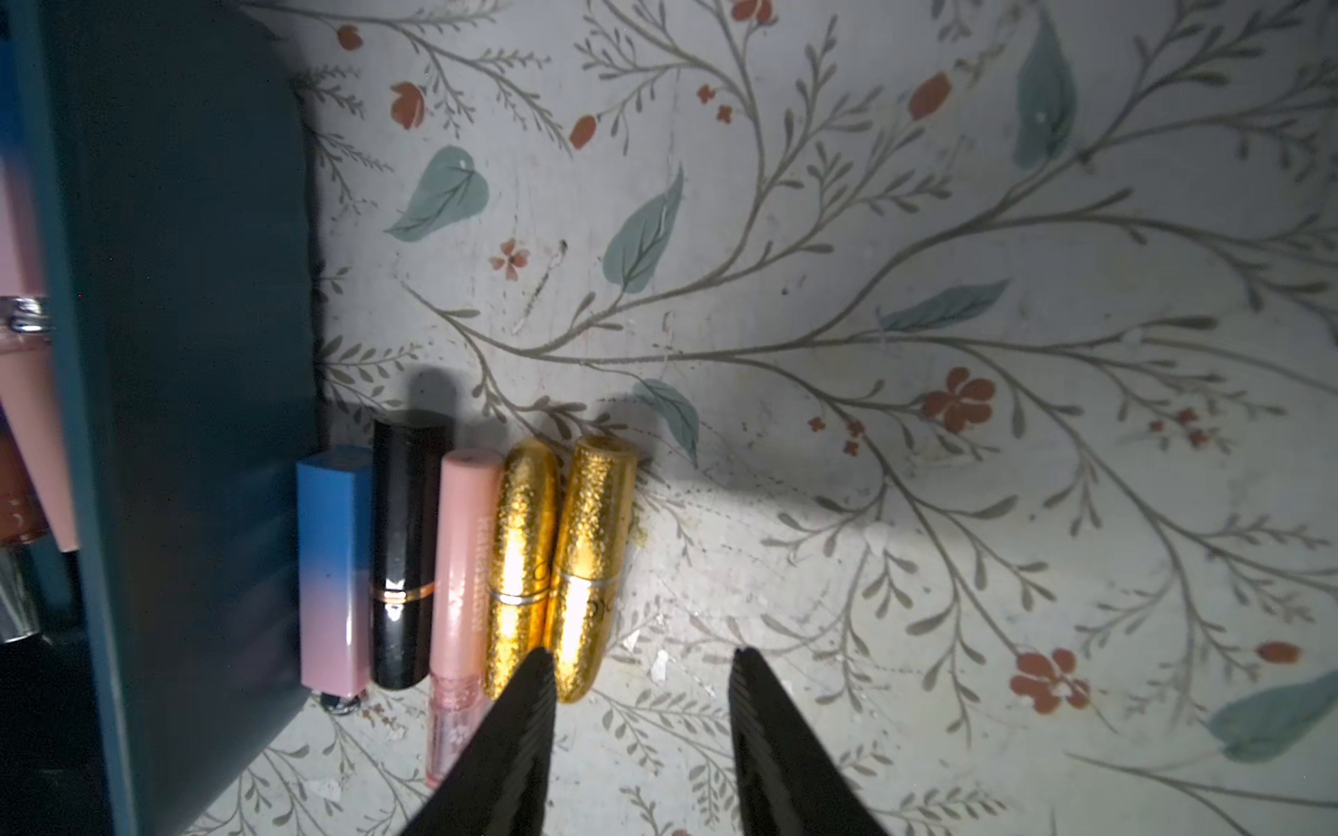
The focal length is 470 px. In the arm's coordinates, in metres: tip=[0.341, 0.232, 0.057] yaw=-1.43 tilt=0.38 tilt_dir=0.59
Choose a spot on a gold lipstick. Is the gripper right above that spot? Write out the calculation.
Gold lipstick: pixel (596, 512)
Spot straight below the gripper: (678, 571)
Gap right in the picture ≈ -0.020 m
Gap up in the picture ≈ 0.021 m
Picture right, in the arm's axes = (cos(yaw), sin(yaw)) = (cos(-1.43), sin(-1.43)) = (0.140, -0.990)
Picture up, in the arm's axes = (-sin(yaw), cos(yaw)) = (0.990, 0.140)
Move = gap right × picture right + gap up × picture up = -0.020 × (0.140, -0.990) + 0.021 × (0.990, 0.140) = (0.018, 0.023) m
Target = tip + move = (0.341, 0.232) + (0.018, 0.023) = (0.359, 0.255) m
Distance to move = √(0.018² + 0.023²) = 0.029 m
Lined up (within 0.02 m)? 0.029 ≥ 0.02, so no
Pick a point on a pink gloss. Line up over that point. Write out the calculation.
Pink gloss: pixel (471, 468)
Spot straight below the gripper: (678, 571)
Gap right in the picture ≈ -0.057 m
Gap up in the picture ≈ 0.029 m
Picture right, in the arm's axes = (cos(yaw), sin(yaw)) = (cos(-1.43), sin(-1.43)) = (0.140, -0.990)
Picture up, in the arm's axes = (-sin(yaw), cos(yaw)) = (0.990, 0.140)
Move = gap right × picture right + gap up × picture up = -0.057 × (0.140, -0.990) + 0.029 × (0.990, 0.140) = (0.021, 0.060) m
Target = tip + move = (0.341, 0.232) + (0.021, 0.060) = (0.362, 0.292) m
Distance to move = √(0.021² + 0.060²) = 0.064 m
Already lined up (within 0.02 m)? 0.064 ≥ 0.02, so no
